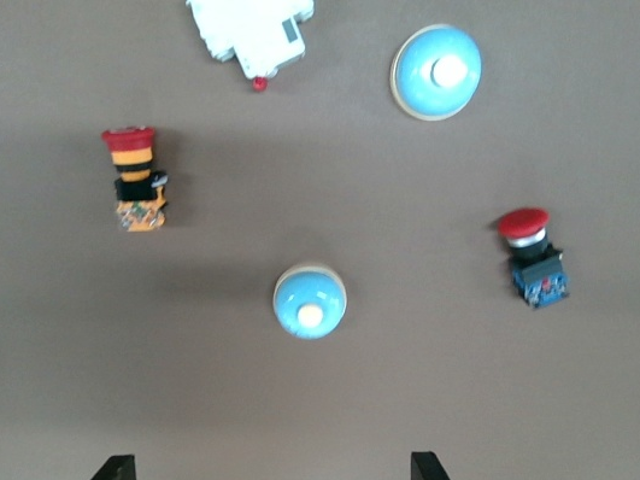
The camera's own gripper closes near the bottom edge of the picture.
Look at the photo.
the white circuit breaker offset from fingertips along pointing direction:
17.3 centimetres
the orange-and-red emergency switch forward distance from tips along the gripper's pointing direction:
20.8 centimetres
horizontal and vertical gripper correction for the white circuit breaker:
left by 2.4 centimetres; up by 21.4 centimetres
distance from camera to the red push button:
37.4 centimetres
